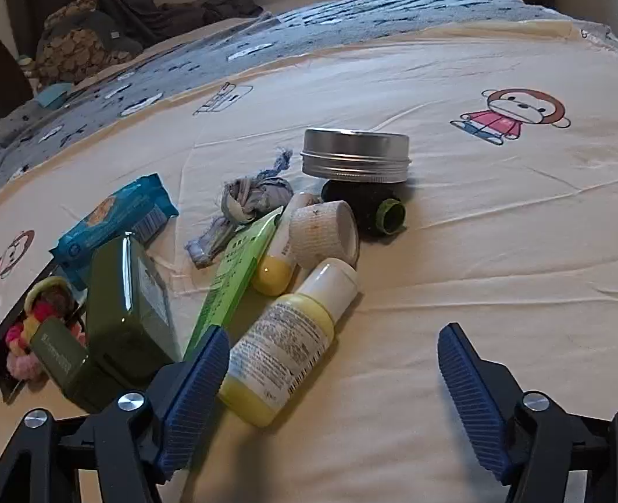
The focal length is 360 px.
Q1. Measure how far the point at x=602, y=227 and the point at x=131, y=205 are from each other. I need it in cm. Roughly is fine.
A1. 30

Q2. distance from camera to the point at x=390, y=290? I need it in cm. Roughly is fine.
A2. 17

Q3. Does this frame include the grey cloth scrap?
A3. Yes.

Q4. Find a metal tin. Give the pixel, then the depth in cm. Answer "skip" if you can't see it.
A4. x=354, y=155, 19cm

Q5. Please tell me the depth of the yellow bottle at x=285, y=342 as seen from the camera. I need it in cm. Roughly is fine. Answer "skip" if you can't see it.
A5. 14

